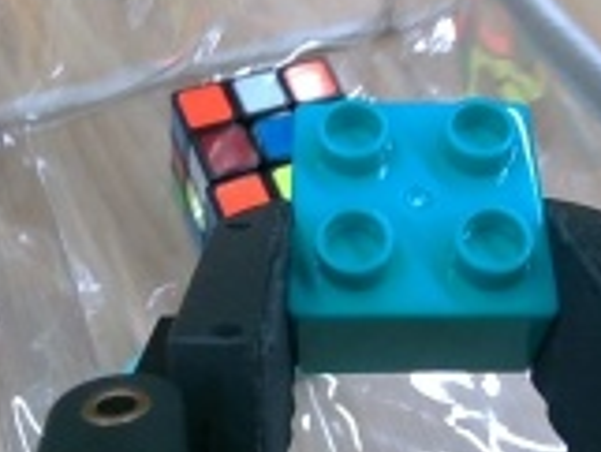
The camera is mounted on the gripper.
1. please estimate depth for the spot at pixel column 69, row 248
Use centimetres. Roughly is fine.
30 cm
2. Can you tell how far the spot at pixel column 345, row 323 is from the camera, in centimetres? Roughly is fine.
9 cm
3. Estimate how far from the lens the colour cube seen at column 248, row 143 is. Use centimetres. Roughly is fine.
26 cm
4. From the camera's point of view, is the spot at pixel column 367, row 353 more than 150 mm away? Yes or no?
No
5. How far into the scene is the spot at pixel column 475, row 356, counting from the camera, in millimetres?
93 mm
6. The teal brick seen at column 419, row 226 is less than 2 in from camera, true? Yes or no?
No
